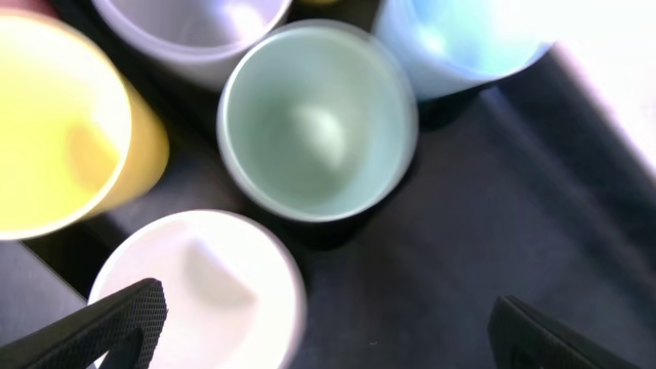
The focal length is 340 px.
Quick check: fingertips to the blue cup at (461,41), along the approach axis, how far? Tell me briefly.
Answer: The axial distance from the jaws to the blue cup at (461,41) is 10.4 cm.
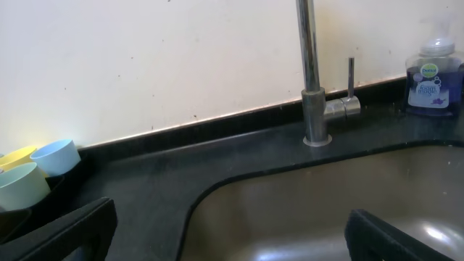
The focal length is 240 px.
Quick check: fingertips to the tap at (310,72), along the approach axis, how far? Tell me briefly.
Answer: The axial distance from the jaws to the tap at (310,72) is 32.4 cm.
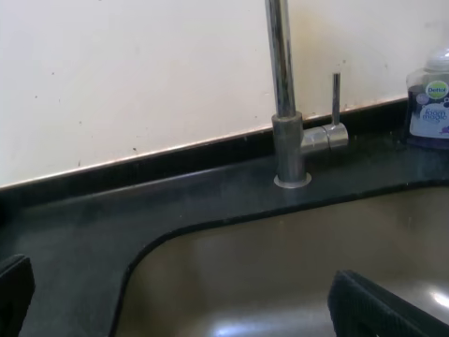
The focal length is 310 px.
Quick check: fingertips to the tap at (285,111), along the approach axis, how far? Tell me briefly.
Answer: The axial distance from the jaws to the tap at (285,111) is 32.1 cm.
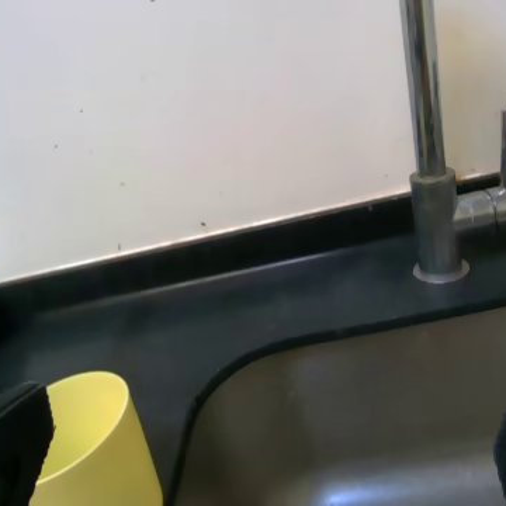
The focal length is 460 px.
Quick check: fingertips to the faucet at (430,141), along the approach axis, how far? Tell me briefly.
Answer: The axial distance from the jaws to the faucet at (430,141) is 32.3 cm.
